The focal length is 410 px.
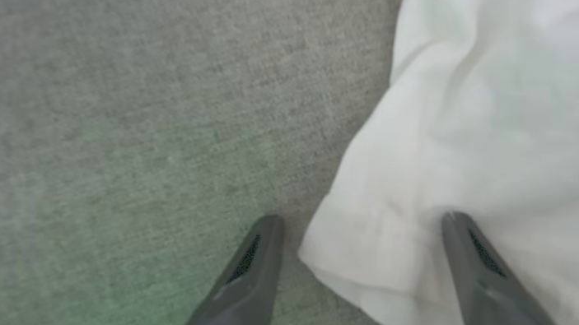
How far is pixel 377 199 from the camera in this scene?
3.82 inches

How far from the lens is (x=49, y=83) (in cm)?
10.6

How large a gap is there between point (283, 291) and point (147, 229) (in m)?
0.03

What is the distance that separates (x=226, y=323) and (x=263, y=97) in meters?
0.05

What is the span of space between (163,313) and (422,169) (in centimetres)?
6.9

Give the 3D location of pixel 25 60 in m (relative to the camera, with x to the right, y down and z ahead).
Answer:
(-0.062, -0.024, 0.107)

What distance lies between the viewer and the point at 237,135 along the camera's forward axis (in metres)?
0.10

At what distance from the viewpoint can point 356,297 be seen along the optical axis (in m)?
0.10

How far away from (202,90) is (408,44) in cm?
5.3

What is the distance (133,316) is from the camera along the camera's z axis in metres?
0.10

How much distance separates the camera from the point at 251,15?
0.11m

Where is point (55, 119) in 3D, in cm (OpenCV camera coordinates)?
(-5.4, -1.0, 10.5)

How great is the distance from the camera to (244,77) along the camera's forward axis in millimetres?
104

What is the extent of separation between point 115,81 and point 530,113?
0.10 metres

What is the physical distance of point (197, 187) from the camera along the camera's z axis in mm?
101

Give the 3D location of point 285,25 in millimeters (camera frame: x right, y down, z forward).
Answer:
(-1, -35, 105)

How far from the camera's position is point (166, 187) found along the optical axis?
0.10m

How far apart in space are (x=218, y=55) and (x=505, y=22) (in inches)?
2.91
